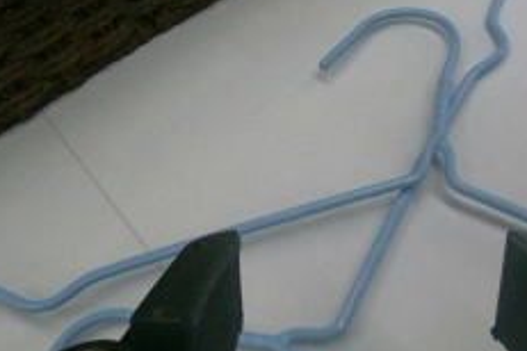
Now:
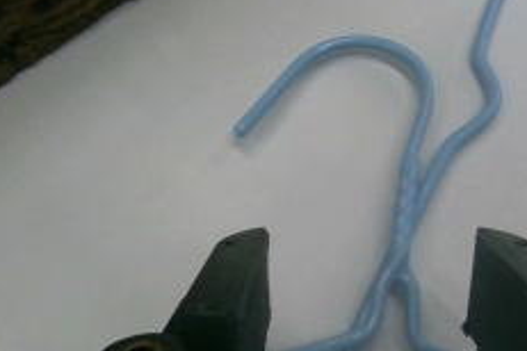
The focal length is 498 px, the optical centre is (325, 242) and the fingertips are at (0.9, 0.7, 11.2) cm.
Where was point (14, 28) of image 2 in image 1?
[159, 1]
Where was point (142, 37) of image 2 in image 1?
[246, 13]
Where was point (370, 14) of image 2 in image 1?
out of view
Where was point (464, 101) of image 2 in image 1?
[482, 46]
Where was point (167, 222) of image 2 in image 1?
[268, 126]
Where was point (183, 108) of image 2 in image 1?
[278, 56]
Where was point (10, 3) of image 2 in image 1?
out of view
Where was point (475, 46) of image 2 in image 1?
[489, 14]
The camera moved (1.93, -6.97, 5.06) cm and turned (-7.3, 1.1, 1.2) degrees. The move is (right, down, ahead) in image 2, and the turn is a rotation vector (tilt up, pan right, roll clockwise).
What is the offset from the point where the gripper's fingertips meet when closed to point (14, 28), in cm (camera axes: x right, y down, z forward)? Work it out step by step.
Same point in image 1: (159, 1)
Lens distortion: small
Corrected for the turn = (159, 1) rotated by (7.3, -1.1, -1.2) degrees = (129, -81)
Shift in x = 129 - 14 = 115 px
Pixels from centre = 129 - 325 = -196 px
Depth = (focal length · move right - pixels from centre · move ahead) / shift = (498 · 1.93 - (-196) · 5.06) / 115 = (961.14 - (-991.76)) / 115 = 1952.9 / 115 = 17.0 cm
Right of the camera = (x - centre x) · depth / focal length = (14 - 325) · 17.0 / 498 = -10.6 cm
Down from the camera = (y - centre y) · depth / focal length = (28 - 242) · 17.0 / 498 = -7.3 cm
From the fingertips = (right, down, depth) - fingertips = (-10.6, -7.3, 17.0) - (0.9, 0.7, 11.2) = (-11.5, -8.0, 5.8) cm
Between the fingers? no
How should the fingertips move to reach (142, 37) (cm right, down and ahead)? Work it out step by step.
Same point in image 1: (246, 13)
Lens distortion: small
Corrected for the turn = (246, 13) rotated by (7.3, -1.1, -1.2) degrees = (224, -68)
Shift in y = -68 - 37 = -105 px
Pixels from centre = -68 - 242 = -310 px
Depth = (focal length · move down - pixels from centre · move ahead) / shift = (498 · (-6.97) - (-310) · 5.06) / (-105) = (-3471.06 - (-1568.6)) / (-105) = -1902.46 / (-105) = 18.1 cm
Right of the camera = (x - centre x) · depth / focal length = (142 - 325) · 18.1 / 498 = -6.7 cm
Down from the camera = (y - centre y) · depth / focal length = (37 - 242) · 18.1 / 498 = -7.5 cm
From the fingertips = (right, down, depth) - fingertips = (-6.7, -7.5, 18.1) - (0.9, 0.7, 11.2) = (-7.6, -8.2, 6.9) cm
Between the fingers? no
